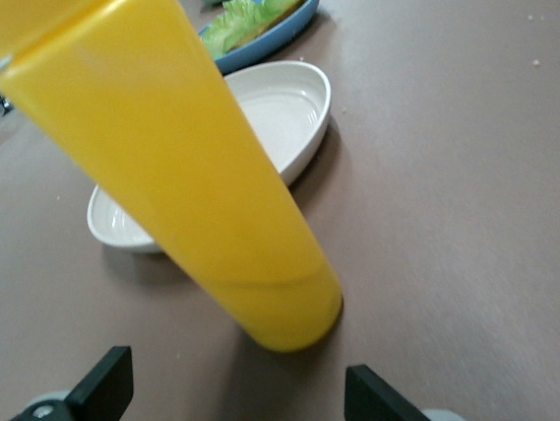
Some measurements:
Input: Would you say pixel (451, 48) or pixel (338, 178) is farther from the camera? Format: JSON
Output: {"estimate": "pixel (451, 48)"}
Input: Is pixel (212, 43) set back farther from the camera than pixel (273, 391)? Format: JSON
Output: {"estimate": true}
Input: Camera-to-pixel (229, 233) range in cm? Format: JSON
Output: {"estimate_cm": 10.9}
